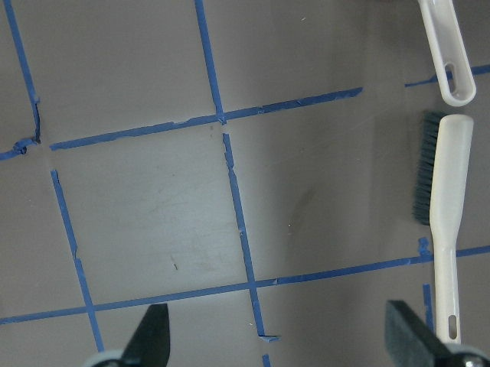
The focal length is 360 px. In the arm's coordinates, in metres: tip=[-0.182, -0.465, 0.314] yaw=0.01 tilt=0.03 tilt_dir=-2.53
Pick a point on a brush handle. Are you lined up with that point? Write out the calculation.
Brush handle: at (455, 133)
Spot straight below the gripper: (264, 195)
Offset right in the picture ≈ 0.216 m
Offset up in the picture ≈ 0.079 m
Picture right, in the arm's axes = (cos(yaw), sin(yaw)) = (cos(0.01), sin(0.01)) = (1.000, 0.010)
Picture up, in the arm's axes = (-sin(yaw), cos(yaw)) = (-0.010, 1.000)
Move = offset right × picture right + offset up × picture up = 0.216 × (1.000, 0.010) + 0.079 × (-0.010, 1.000) = (0.215, 0.081) m
Target = tip + move = (-0.182, -0.465) + (0.215, 0.081) = (0.033, -0.384) m
Length of the move = √(0.215² + 0.081²) = 0.230 m
Lined up (within 0.02 m)? 0.230 ≥ 0.02, so no
